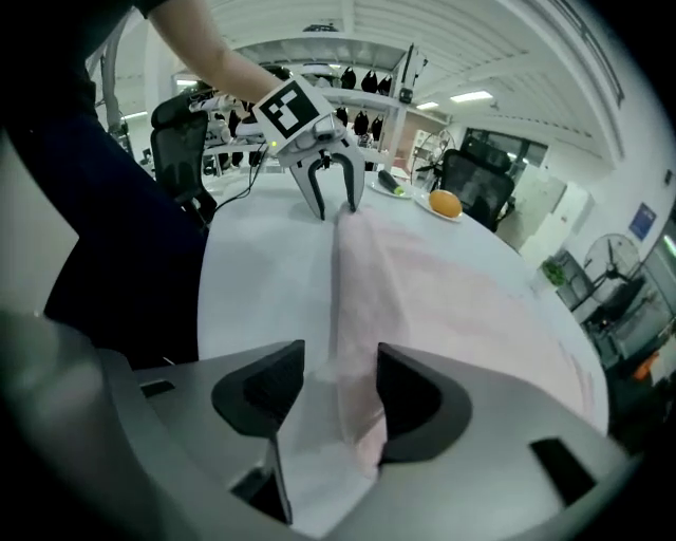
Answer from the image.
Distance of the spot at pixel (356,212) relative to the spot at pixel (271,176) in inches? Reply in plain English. distance from the spot at pixel (271,176) to the spot at pixel (356,212) is roughly 12.8 inches
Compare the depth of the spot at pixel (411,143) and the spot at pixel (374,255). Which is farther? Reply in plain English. Out of the spot at pixel (411,143) and the spot at pixel (374,255), the one further from the camera is the spot at pixel (411,143).
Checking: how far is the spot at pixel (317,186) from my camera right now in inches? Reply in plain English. The spot at pixel (317,186) sits 9.1 inches from the camera.
